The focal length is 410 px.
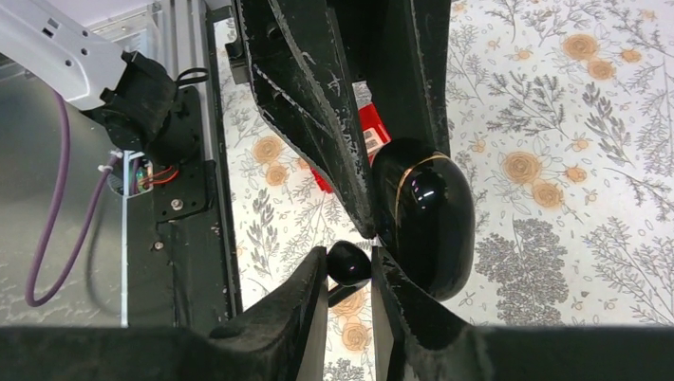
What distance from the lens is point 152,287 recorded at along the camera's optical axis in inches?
18.83

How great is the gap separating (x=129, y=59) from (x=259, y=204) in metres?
0.203

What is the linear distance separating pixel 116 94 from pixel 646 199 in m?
0.542

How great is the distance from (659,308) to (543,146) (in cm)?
19.3

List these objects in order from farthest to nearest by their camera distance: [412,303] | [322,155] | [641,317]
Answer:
[641,317] → [322,155] → [412,303]

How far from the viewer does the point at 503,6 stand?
542mm

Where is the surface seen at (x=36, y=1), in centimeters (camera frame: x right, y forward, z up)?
(-25.6, 36.3, 16.1)

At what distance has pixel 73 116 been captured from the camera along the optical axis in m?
0.631

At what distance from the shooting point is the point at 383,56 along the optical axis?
0.163 metres

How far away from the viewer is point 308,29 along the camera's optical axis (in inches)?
4.99

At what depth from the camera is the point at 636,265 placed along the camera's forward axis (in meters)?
0.378

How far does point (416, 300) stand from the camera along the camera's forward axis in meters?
0.091

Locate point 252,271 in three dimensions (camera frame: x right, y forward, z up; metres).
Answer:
(-0.094, 0.463, -0.092)

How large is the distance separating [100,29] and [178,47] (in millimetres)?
171

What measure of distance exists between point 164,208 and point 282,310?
1.557ft

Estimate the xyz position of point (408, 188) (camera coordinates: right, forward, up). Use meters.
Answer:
(0.021, 0.119, 0.001)

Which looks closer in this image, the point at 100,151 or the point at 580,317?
the point at 580,317

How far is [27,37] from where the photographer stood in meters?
0.356

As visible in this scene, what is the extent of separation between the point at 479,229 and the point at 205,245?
31.3 centimetres

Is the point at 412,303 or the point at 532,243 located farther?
the point at 532,243

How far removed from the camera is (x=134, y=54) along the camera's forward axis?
432 millimetres

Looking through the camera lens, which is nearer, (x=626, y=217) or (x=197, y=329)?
(x=626, y=217)

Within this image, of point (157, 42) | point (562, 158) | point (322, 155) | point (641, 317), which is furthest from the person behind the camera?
point (157, 42)
